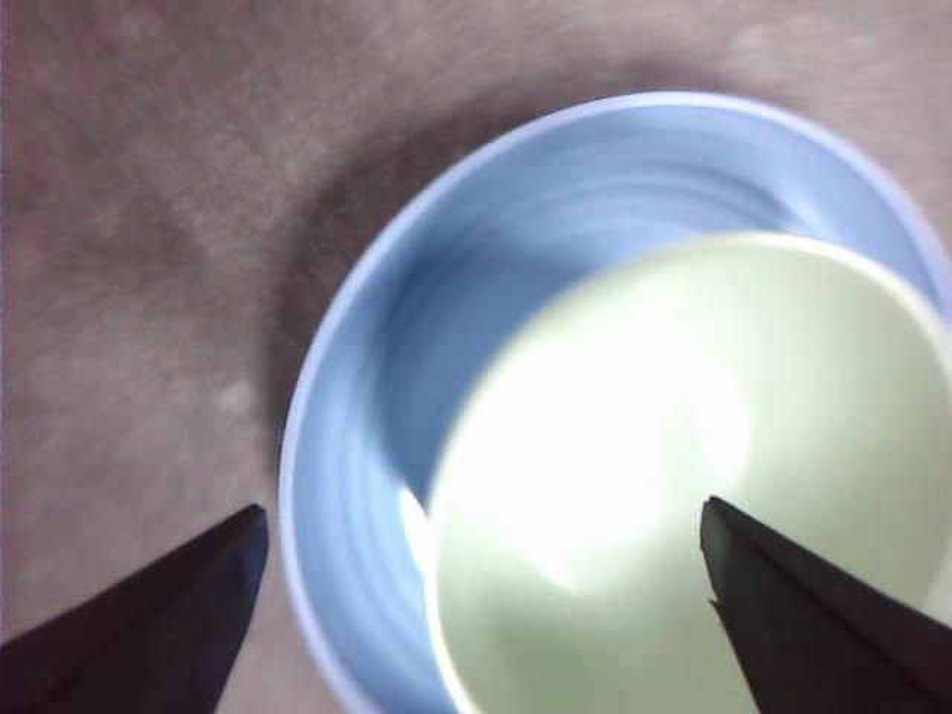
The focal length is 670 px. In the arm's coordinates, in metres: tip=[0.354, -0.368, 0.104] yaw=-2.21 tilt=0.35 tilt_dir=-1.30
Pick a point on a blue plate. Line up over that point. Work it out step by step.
Blue plate: pixel (603, 182)
Going straight down, the gripper lands at: (462, 478)
Gap right in the image ≈ 0.042 m
Gap up in the image ≈ 0.071 m
Image right, in the arm's axes = (cos(yaw), sin(yaw)) = (cos(-2.21), sin(-2.21)) = (-0.597, -0.803)
Image up, in the arm's axes = (-sin(yaw), cos(yaw)) = (0.803, -0.597)
Move = gap right × image right + gap up × image up = 0.042 × (-0.597, -0.803) + 0.071 × (0.803, -0.597) = (0.032, -0.076) m
Target = tip + move = (0.354, -0.368) + (0.032, -0.076) = (0.386, -0.444) m
Distance to move = √(0.032² + (-0.076)²) = 0.082 m
Already lined up (within 0.02 m)? 0.082 ≥ 0.02, so no
